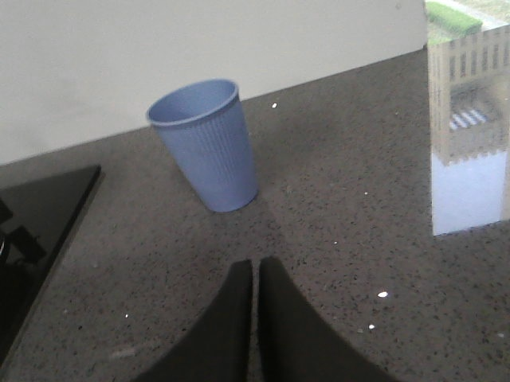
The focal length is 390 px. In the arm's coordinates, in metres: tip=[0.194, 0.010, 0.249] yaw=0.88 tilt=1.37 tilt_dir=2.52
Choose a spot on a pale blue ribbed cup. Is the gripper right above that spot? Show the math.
Pale blue ribbed cup: pixel (199, 122)
Where the gripper would land: below the picture
Gap right in the picture ≈ -0.049 m
Gap up in the picture ≈ 0.191 m
Picture right, in the arm's axes = (cos(yaw), sin(yaw)) = (cos(0.88), sin(0.88)) = (0.637, 0.771)
Picture up, in the arm's axes = (-sin(yaw), cos(yaw)) = (-0.771, 0.637)
Move = gap right × picture right + gap up × picture up = -0.049 × (0.637, 0.771) + 0.191 × (-0.771, 0.637) = (-0.178, 0.084) m
Goal = tip + move = (0.194, 0.010) + (-0.178, 0.084) = (0.016, 0.094) m
Length of the move = √((-0.178)² + 0.084²) = 0.197 m
Lined up (within 0.02 m)? 0.197 ≥ 0.02, so no
